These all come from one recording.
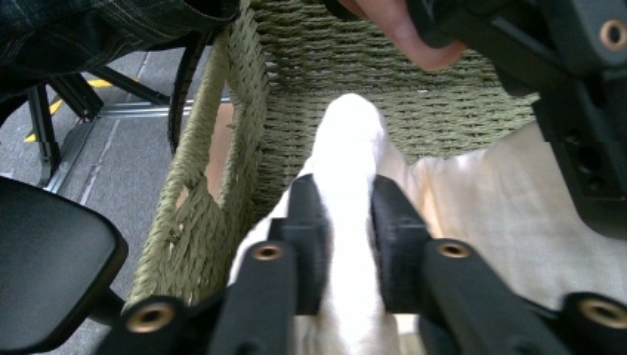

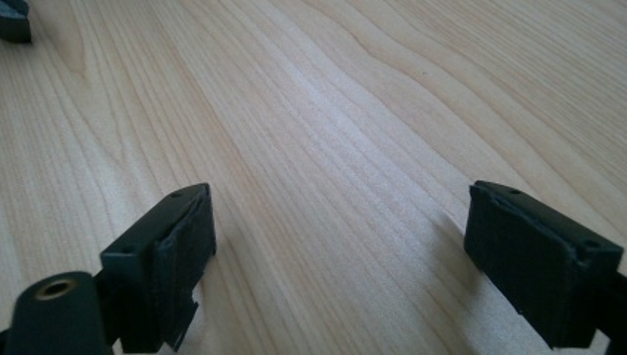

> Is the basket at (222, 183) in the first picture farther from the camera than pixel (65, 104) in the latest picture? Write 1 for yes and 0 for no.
1
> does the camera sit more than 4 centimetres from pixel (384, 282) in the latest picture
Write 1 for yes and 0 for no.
1
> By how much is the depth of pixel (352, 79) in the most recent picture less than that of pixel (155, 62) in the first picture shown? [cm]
123.8 centimetres
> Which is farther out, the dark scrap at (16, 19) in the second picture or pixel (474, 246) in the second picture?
the dark scrap at (16, 19) in the second picture
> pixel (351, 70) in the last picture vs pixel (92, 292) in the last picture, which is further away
pixel (351, 70) in the last picture
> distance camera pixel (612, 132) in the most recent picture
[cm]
12.1 centimetres
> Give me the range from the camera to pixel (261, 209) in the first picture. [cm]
24.9 centimetres
